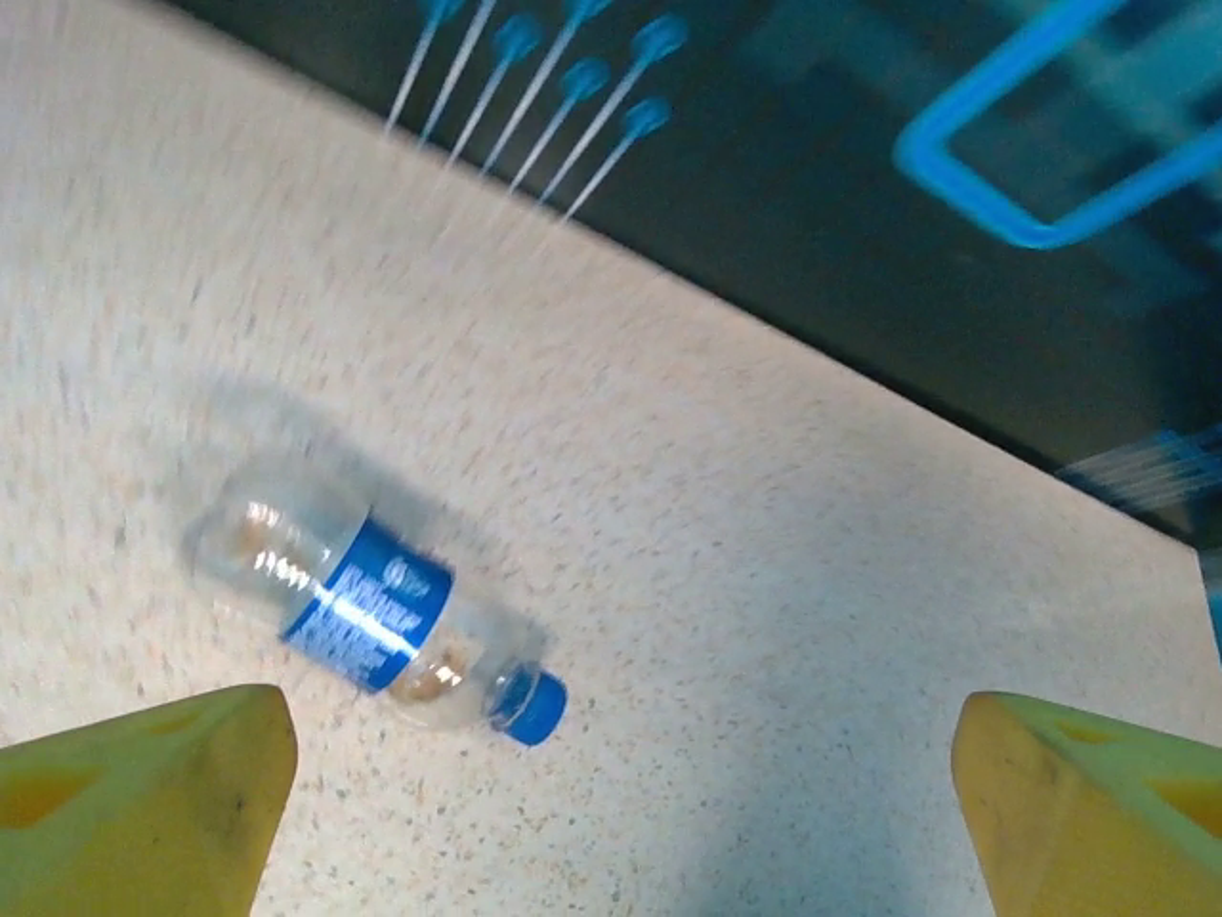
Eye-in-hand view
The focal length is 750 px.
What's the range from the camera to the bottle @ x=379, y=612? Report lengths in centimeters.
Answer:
26.3 centimeters
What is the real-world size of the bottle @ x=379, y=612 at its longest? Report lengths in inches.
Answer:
6.1 inches
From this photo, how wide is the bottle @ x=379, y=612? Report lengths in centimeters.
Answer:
5.0 centimeters
